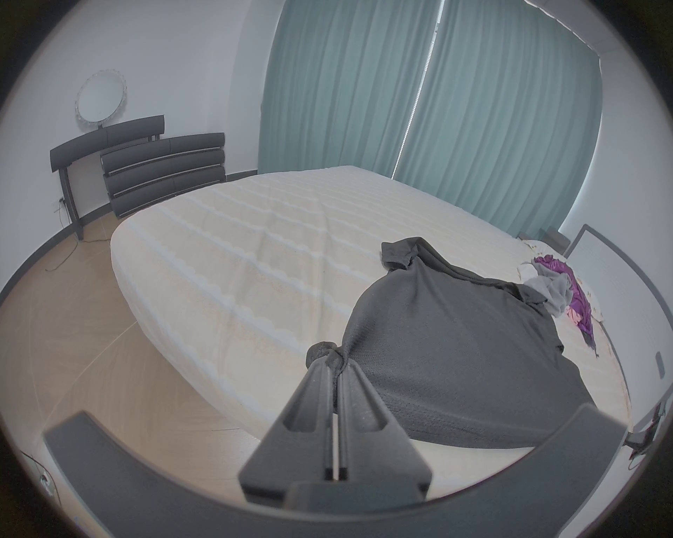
I want to know how far the point at (205, 145) is from the point at (379, 122). Answer in millimeters. Answer: Straight line: 1650 millimetres.
Depth of the point at (379, 122) from the viewer? Answer in millimeters. Answer: Maybe 1282 millimetres.
For this photo, is the point at (321, 290) or the point at (408, 362) closer to the camera? Answer: That's the point at (408, 362).
